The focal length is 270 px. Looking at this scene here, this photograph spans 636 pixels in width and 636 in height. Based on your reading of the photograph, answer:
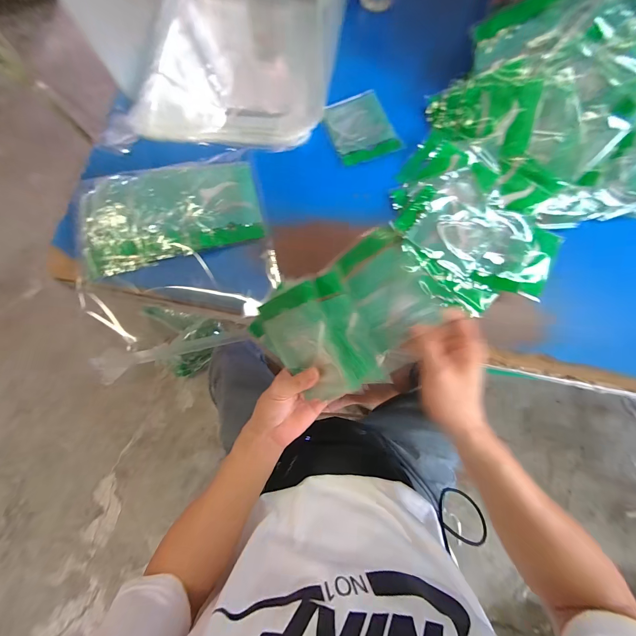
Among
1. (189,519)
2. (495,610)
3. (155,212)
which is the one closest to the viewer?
(189,519)

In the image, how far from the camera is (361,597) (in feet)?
0.841

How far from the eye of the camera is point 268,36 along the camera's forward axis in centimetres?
60.0

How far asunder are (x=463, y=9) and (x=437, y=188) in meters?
0.379

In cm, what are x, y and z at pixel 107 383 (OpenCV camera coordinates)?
(-89.2, 27.5, 116.1)

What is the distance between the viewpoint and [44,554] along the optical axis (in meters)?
1.129

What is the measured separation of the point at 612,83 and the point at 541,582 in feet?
2.084

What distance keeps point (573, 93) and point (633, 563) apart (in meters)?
1.449

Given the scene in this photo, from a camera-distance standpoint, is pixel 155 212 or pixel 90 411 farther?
pixel 90 411

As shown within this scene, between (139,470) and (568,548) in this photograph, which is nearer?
(568,548)

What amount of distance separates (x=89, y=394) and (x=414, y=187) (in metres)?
1.398

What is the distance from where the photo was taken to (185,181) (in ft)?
1.450

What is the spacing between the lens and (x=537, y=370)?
388mm

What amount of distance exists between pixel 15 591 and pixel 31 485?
432 mm

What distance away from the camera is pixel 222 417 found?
0.654m

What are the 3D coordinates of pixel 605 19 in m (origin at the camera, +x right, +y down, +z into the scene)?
(0.391, -0.406, 0.373)

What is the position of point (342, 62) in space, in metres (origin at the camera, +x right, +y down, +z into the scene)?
(0.052, -0.543, 0.584)

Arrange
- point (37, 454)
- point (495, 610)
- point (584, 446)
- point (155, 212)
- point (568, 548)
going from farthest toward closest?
1. point (37, 454)
2. point (584, 446)
3. point (495, 610)
4. point (155, 212)
5. point (568, 548)

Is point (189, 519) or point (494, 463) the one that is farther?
point (189, 519)

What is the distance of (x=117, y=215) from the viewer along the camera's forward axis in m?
0.428

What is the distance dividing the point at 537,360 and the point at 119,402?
4.743 ft

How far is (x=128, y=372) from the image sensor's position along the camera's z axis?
1207 millimetres

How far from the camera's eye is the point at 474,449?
292 millimetres
